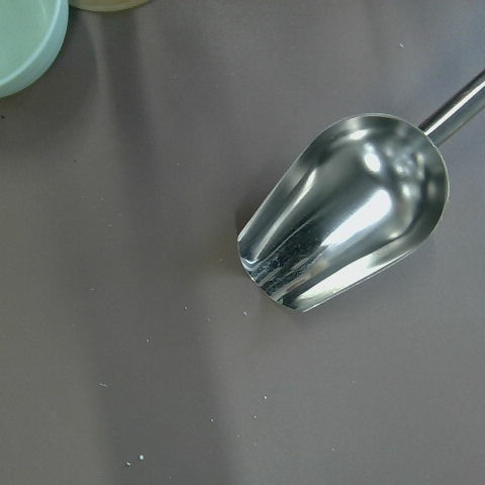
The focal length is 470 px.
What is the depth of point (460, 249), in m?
0.332
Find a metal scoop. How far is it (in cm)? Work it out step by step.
Pixel: (361, 197)
Edge pixels: (360, 115), (446, 196)
Size in the image = sqrt((446 - 360)^2 + (196 - 115)^2) = 118 px
True size: about 7.5 cm
Distance = focal length * true size / size in the image = 470 * 7.5 / 118 = 29.9 cm
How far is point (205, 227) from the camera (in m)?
0.342
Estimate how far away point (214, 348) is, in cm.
34.2
